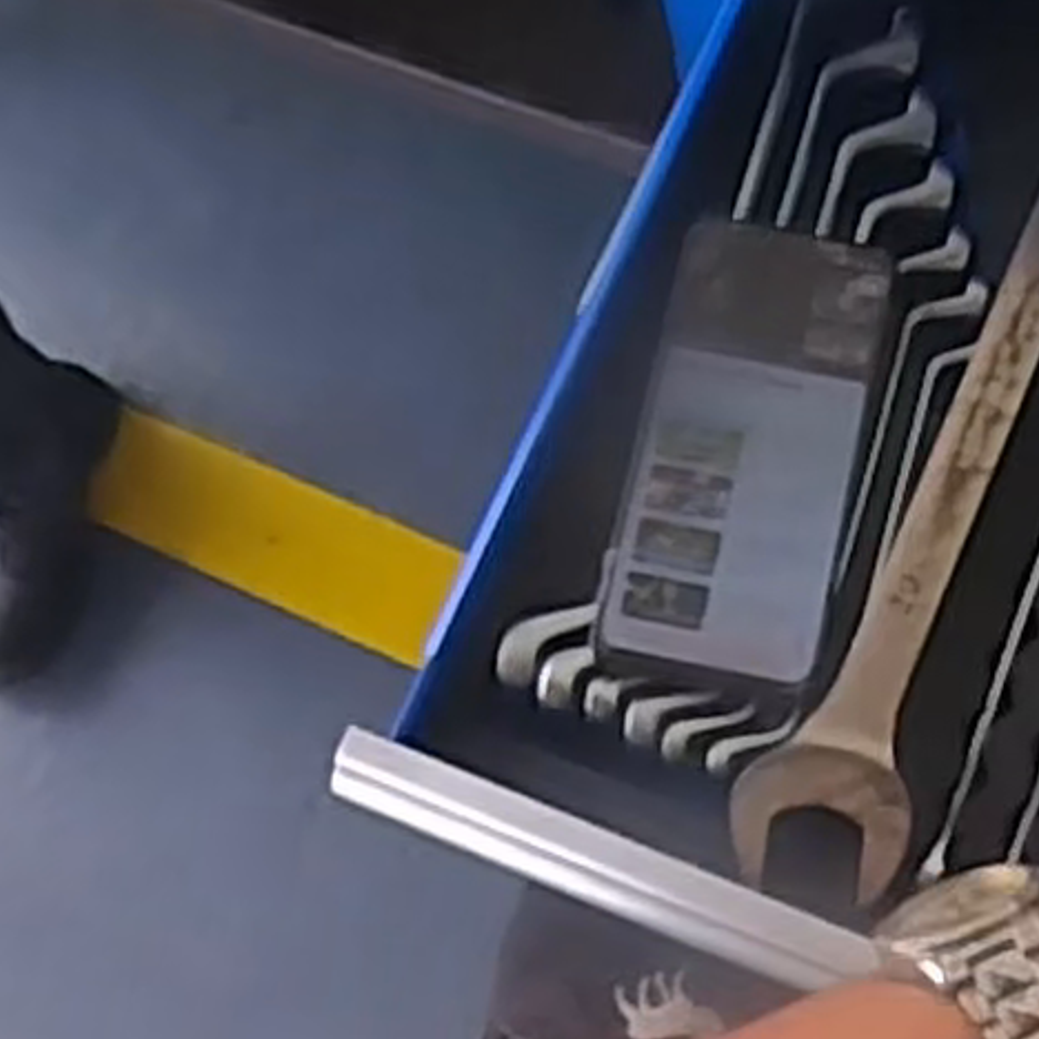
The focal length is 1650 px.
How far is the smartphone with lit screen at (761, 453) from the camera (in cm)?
55.8
